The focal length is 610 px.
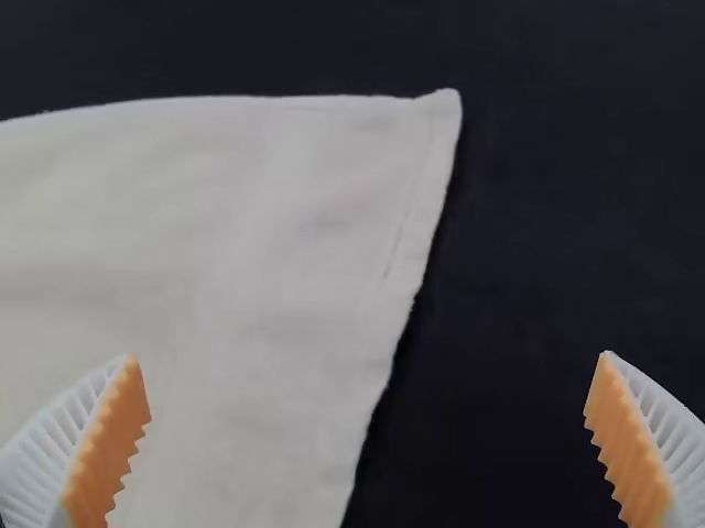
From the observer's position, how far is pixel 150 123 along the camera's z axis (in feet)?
1.028

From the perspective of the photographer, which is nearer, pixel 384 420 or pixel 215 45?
pixel 384 420

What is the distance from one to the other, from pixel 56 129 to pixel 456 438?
31.2 cm

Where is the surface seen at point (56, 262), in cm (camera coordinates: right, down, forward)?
(-15.3, -0.7, 27.0)

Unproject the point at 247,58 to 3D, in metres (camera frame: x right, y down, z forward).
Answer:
(-0.065, -0.126, 0.324)

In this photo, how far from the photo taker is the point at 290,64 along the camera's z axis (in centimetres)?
31.1

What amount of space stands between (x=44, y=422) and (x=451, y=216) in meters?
0.173

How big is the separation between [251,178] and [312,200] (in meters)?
0.035

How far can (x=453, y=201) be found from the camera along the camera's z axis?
24.0 cm

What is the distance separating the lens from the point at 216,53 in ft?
1.102

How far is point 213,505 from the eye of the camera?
197 millimetres

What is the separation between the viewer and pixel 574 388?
191mm

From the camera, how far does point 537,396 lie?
19.4 centimetres

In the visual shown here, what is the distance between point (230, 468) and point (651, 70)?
0.259m

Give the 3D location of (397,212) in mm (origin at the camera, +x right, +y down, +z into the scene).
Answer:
(14, -25, 239)

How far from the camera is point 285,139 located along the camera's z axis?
0.277 m

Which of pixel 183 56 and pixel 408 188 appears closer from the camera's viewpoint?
pixel 408 188

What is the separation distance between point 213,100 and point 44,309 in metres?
0.143

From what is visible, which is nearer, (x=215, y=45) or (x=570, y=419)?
(x=570, y=419)

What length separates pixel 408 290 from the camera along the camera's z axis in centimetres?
22.1

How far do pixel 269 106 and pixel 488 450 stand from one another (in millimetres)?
198
